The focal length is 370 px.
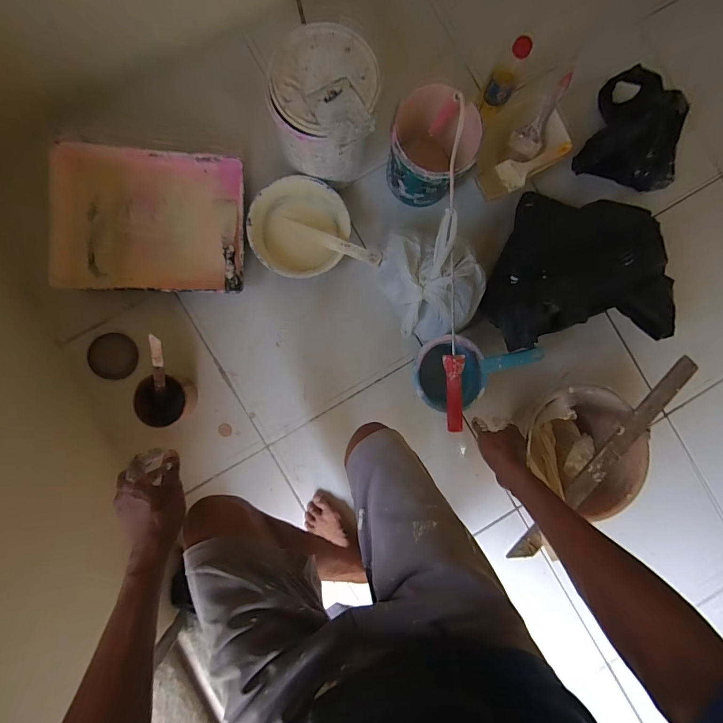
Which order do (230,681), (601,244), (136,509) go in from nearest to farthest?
(230,681) < (136,509) < (601,244)

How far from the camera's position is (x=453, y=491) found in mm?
812

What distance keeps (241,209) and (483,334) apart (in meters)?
0.57

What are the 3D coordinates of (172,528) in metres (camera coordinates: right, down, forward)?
(-0.213, 0.188, 0.417)

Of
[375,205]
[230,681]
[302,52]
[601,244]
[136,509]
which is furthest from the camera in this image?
[375,205]

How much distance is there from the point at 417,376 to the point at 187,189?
2.038ft

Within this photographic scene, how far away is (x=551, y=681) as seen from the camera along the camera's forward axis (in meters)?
0.36

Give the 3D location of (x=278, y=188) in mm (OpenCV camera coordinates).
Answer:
(-172, -356, 761)

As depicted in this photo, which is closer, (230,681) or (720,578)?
(230,681)

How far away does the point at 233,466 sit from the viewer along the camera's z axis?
2.608 ft

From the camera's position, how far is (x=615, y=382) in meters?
0.85

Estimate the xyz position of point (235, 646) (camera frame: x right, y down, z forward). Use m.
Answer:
(-0.133, 0.302, 0.391)

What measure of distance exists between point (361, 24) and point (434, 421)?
930 mm

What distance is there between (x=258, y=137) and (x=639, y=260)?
2.683 ft

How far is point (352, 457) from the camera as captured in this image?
0.49m

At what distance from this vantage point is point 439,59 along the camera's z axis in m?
0.87

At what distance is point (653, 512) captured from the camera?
97.8cm

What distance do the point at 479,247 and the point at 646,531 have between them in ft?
2.89

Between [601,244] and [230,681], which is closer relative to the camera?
[230,681]

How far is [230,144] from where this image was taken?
780 millimetres

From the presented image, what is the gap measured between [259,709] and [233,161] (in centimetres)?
86.5

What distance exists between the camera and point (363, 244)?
33.20 inches
